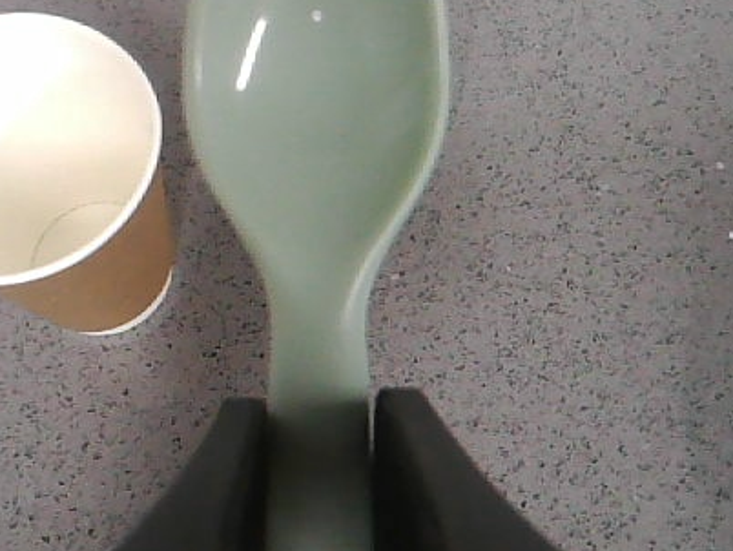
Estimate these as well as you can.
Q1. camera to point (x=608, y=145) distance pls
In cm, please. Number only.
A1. 41.8

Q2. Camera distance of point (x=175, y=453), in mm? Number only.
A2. 364

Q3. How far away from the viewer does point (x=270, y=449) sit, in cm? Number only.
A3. 11.5

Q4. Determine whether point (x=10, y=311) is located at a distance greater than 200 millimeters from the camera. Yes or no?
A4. Yes

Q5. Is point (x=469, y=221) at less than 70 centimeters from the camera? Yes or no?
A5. Yes

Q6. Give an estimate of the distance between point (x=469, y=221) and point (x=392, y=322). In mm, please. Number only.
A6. 58

